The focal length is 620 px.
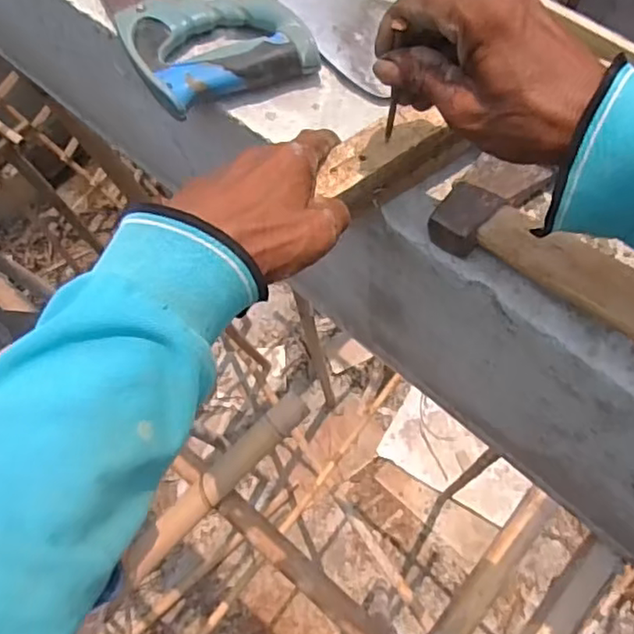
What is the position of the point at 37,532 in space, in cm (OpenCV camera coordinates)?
(-9.6, 7.4, 22.5)

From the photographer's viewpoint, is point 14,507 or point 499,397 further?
point 499,397

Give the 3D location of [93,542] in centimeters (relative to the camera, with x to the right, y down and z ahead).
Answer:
(-8.4, 8.4, 24.4)

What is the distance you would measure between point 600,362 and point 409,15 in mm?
239

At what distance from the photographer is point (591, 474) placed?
52.5 cm

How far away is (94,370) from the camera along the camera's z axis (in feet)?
0.836

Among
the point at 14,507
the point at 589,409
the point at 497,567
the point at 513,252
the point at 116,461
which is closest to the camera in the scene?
the point at 14,507

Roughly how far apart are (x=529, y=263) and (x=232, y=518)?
1202 millimetres

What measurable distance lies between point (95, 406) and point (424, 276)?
0.906 feet

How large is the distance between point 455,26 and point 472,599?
1271mm

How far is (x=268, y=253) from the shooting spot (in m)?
0.315

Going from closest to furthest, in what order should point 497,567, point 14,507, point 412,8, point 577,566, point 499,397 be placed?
point 14,507 < point 412,8 < point 499,397 < point 577,566 < point 497,567

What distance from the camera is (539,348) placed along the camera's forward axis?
41.3cm

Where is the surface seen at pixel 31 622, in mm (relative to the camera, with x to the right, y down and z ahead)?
(-94, 100, 217)

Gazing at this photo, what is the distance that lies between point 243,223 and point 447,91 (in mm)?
119

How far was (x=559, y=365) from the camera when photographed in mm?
408

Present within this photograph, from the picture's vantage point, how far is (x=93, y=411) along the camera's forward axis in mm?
249

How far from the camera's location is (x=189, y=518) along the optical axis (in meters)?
1.412

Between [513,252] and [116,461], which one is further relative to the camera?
[513,252]

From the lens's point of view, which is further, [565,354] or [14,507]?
[565,354]

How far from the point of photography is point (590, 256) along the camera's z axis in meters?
0.369

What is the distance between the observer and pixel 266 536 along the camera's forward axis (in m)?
1.426

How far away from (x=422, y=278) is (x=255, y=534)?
1.114 m
